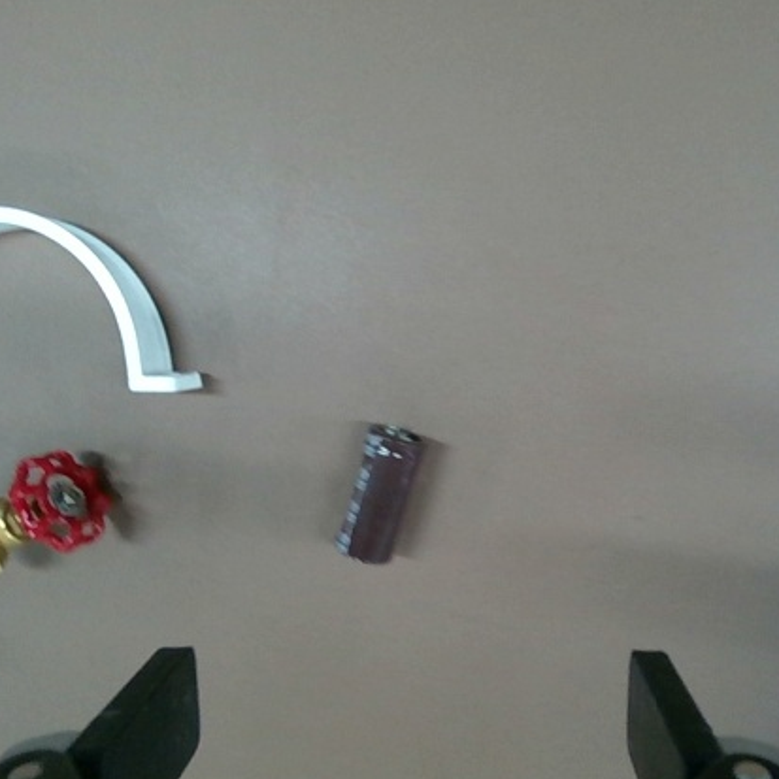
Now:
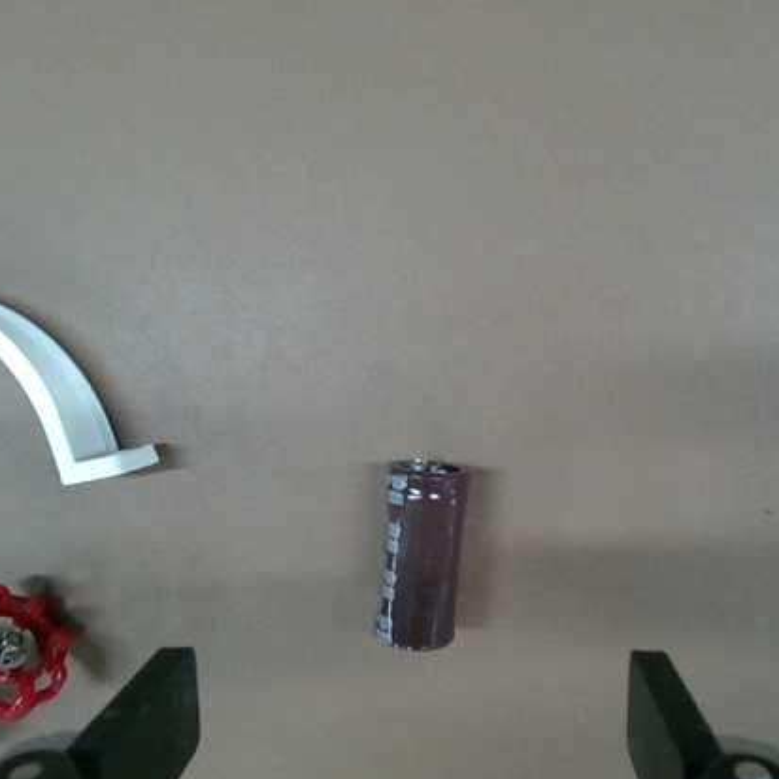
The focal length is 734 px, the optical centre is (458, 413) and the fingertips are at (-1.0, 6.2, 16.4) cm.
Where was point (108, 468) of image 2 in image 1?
[164, 385]
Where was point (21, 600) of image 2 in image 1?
[80, 468]
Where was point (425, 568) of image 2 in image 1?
[381, 506]
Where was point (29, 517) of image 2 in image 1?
[95, 407]
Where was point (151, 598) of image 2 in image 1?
[175, 486]
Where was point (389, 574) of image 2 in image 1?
[354, 504]
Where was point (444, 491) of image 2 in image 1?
[405, 453]
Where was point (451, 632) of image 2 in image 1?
[390, 556]
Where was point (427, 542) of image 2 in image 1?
[386, 487]
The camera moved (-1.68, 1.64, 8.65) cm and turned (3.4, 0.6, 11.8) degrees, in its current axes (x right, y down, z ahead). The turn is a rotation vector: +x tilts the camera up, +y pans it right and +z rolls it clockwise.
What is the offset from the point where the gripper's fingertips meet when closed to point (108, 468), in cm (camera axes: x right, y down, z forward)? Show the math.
Match in image 1: (164, 385)
Lens distortion: small
Corrected for the turn = (164, 385) rotated by (-3.4, -0.6, -11.8) degrees = (159, 490)
Disparity in x = 159 - 108 = 51 px
Pixels from centre = 159 - 458 = -299 px
Depth = (focal length * move right - pixels from centre * move ahead) / disparity = (734 * (-1.68) - (-299) * 8.65) / 51 = (-1233.12 - (-2586.35)) / 51 = 1353.23 / 51 = 26.5 cm
Right of the camera = (x - centre x) * depth / focal length = (108 - 458) * 26.5 / 734 = -12.6 cm
Down from the camera = (y - centre y) * depth / focal length = (468 - 413) * 26.5 / 734 = 2.0 cm
Offset = (right, down, depth) - fingertips = (-12.6, 2.0, 26.5) - (-1.0, 6.2, 16.4) = (-11.6, -4.2, 10.1) cm
Would the fingertips close on that exact spot? no
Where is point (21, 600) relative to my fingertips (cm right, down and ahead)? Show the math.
Match in image 1: (80, 468)
Lens distortion: small
Corrected for the turn = (80, 468) rotated by (-3.4, -0.6, -11.8) degrees = (91, 590)
Disparity in x = 91 - 21 = 70 px
Pixels from centre = 91 - 458 = -367 px
Depth = (focal length * move right - pixels from centre * move ahead) / disparity = (734 * (-1.68) - (-367) * 8.65) / 70 = (-1233.12 - (-3174.55)) / 70 = 1941.43 / 70 = 27.7 cm
Right of the camera ~ -16.7 cm
Down from the camera ~ 7.2 cm
Offset = (right, down, depth) - fingertips = (-16.7, 7.2, 27.7) - (-1.0, 6.2, 16.4) = (-15.7, 1.0, 11.3) cm
Would the fingertips close on that exact spot? no
